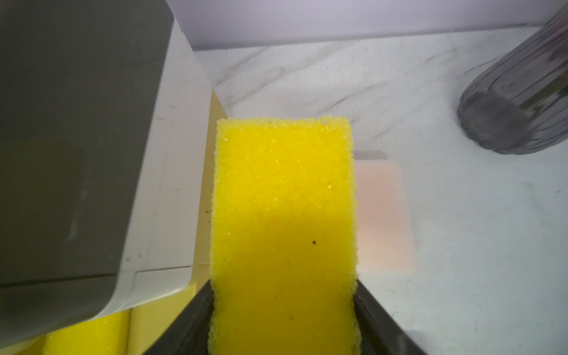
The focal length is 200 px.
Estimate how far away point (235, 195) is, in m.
0.094
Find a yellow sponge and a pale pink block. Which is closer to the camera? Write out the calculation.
Yellow sponge: at (282, 214), depth ≈ 8.9 cm
Pale pink block: at (380, 214), depth ≈ 21.0 cm
Depths: 8.9 < 21.0
Closer: yellow sponge
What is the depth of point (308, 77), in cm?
30.9
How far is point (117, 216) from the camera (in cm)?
9.3
